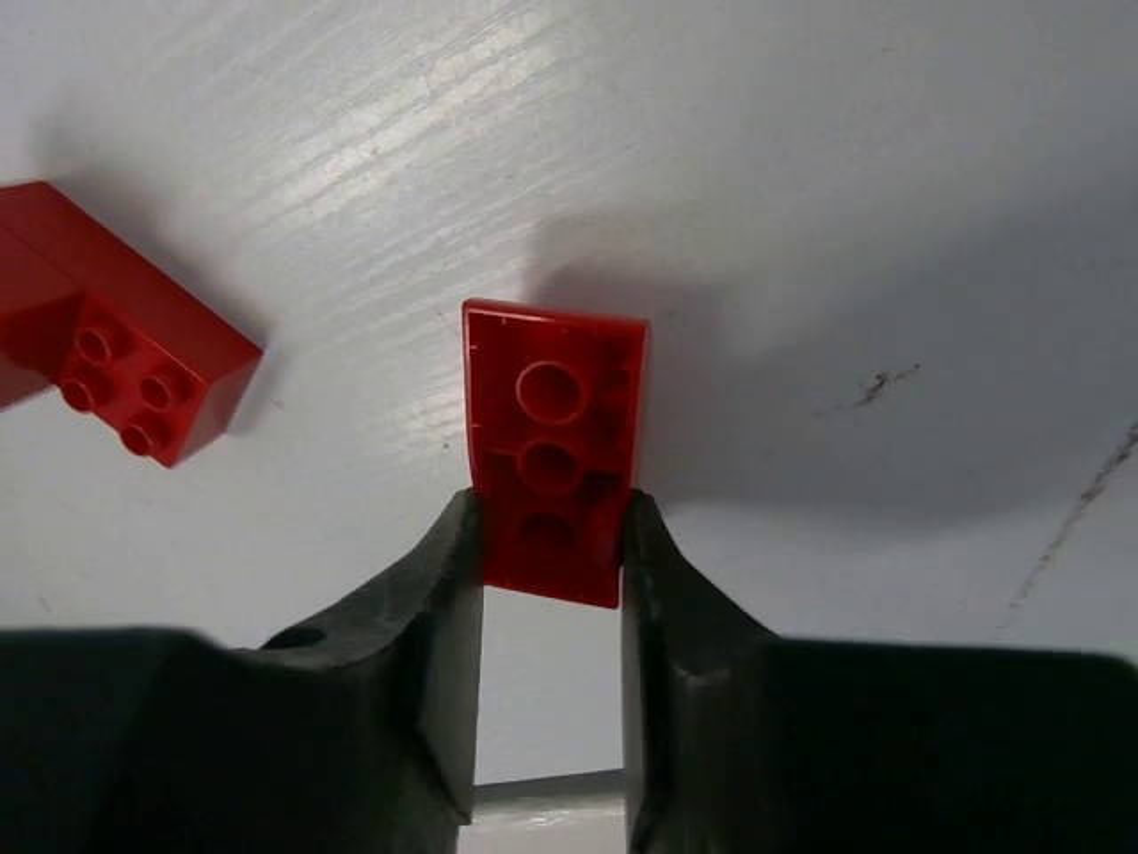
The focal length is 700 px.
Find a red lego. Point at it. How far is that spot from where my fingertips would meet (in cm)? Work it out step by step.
Where the fingertips would meet: pixel (558, 510), depth ≈ 14.9 cm
Red lego: pixel (552, 374), depth ≈ 12.1 cm
Ahead = object depth - fingertip depth = 12.1 - 14.9 = -2.8 cm
Right of the fingertips ≈ 0.0 cm
Down from the fingertips ≈ -2.7 cm
Distance = sqrt(ahead^2 + right^2 + down^2) = sqrt((-2.8)^2 + 0.0^2 + (-2.7)^2) = 3.9 cm
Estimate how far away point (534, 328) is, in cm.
11.7
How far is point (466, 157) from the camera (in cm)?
13.0
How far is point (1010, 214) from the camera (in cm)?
11.2
